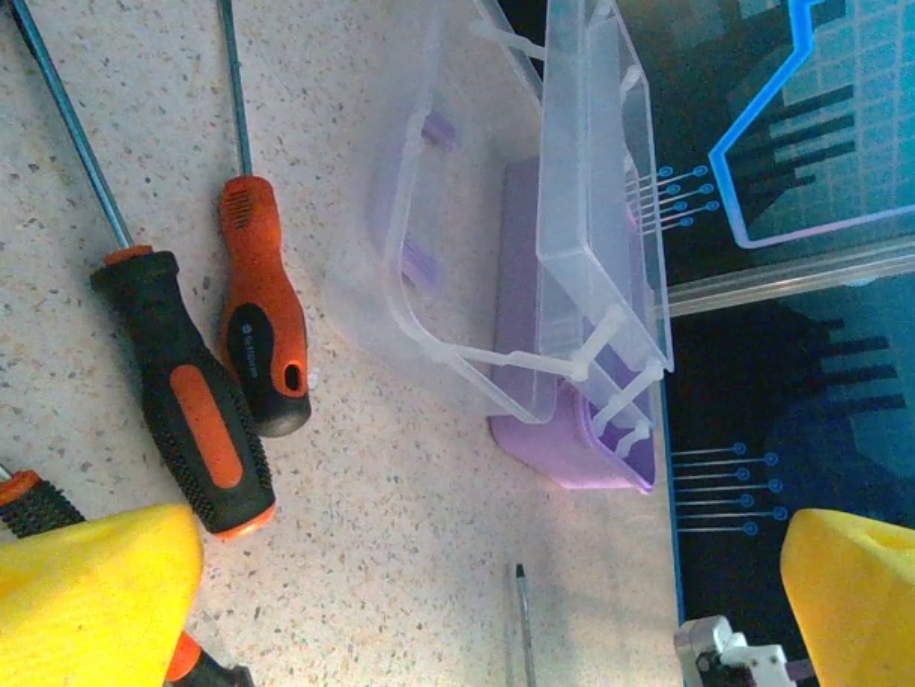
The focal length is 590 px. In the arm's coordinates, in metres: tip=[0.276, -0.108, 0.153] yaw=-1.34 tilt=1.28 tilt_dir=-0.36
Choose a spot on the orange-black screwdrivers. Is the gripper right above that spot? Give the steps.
Orange-black screwdrivers: pixel (182, 387)
Going straight down, the gripper lands at: (22, 561)
Error right in the image ~ 0.017 m
Error up in the image ~ 0.049 m
Image right, in the arm's axes = (cos(yaw), sin(yaw)) = (cos(-1.34), sin(-1.34)) = (0.229, -0.973)
Image up, in the arm's axes = (-sin(yaw), cos(yaw)) = (0.973, 0.229)
Move = error right * image right + error up * image up = 0.017 * (0.229, -0.973) + 0.049 * (0.973, 0.229) = (0.052, -0.005) m
Target = tip + move = (0.276, -0.108) + (0.052, -0.005) = (0.328, -0.113) m
Distance to move = sqrt(0.052**2 + (-0.005)**2) = 0.052 m
Lined up (within 0.02 m)? 0.052 >= 0.02, so no
